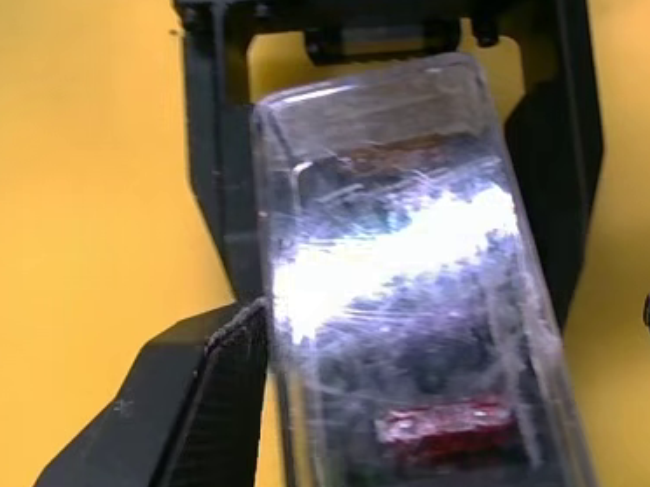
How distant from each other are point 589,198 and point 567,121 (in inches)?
0.58

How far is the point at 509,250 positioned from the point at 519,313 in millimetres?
11

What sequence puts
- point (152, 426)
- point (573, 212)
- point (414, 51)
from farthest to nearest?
point (414, 51) → point (573, 212) → point (152, 426)

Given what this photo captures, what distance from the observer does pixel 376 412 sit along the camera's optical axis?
0.096m

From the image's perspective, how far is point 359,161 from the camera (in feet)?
0.380

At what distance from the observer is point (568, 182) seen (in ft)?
0.390

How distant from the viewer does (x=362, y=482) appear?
0.093 meters

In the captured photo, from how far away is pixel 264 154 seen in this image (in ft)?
0.392

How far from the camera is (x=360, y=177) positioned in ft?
0.376

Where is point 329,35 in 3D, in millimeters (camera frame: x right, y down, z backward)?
(1, -43, -144)

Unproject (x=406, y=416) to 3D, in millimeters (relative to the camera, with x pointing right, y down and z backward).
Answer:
(12, 24, -95)

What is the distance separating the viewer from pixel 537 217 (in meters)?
0.122

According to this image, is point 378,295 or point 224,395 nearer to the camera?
point 224,395

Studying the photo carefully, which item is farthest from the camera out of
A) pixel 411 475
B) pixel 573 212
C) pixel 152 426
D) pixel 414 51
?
pixel 414 51

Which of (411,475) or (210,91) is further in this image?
(210,91)

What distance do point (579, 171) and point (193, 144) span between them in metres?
0.069

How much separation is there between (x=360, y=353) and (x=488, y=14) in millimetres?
80

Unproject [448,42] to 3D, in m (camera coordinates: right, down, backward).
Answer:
(0.027, -0.044, -0.147)

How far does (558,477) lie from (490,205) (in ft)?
0.141

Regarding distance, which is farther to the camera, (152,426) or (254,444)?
(254,444)

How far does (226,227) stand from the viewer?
122 millimetres

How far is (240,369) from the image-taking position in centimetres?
9.0

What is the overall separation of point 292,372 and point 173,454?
38mm
